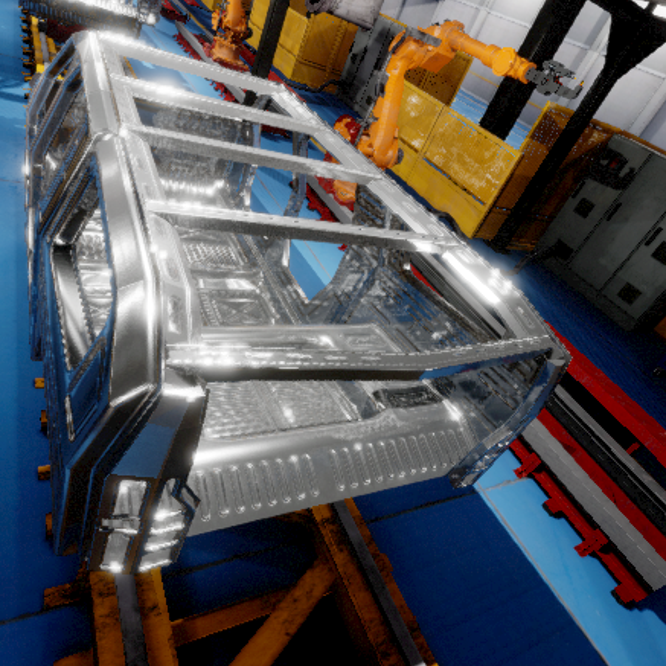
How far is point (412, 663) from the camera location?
2334mm

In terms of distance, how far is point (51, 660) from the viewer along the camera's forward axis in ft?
6.62

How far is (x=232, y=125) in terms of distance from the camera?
4.37 meters

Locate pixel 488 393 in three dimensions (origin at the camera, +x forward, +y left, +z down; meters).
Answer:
(2.29, -0.71, 0.28)

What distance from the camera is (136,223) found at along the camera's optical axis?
4.40 ft

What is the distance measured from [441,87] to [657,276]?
20.3 feet

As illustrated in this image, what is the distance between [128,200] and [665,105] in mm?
25253

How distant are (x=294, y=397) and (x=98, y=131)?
4.59 ft

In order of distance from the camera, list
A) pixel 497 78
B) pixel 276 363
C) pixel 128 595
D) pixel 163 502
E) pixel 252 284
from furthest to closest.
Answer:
pixel 497 78, pixel 252 284, pixel 128 595, pixel 163 502, pixel 276 363

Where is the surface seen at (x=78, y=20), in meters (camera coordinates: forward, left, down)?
(7.75, 4.28, -5.24)

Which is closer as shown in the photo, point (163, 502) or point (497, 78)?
point (163, 502)

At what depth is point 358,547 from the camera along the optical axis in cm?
268

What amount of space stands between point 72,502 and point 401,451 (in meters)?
1.32

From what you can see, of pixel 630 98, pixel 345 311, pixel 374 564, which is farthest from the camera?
pixel 630 98

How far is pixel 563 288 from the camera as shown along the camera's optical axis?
26.0 ft

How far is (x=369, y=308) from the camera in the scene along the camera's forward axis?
2992 millimetres

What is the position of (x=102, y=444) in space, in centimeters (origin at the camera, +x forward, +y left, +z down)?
(107, 52, 25)

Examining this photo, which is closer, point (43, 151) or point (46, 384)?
point (46, 384)

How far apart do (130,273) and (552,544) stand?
11.7ft

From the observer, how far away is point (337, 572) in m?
2.59

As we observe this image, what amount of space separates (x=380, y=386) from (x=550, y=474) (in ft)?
7.57

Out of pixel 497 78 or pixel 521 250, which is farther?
pixel 497 78

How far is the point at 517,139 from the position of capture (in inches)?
797
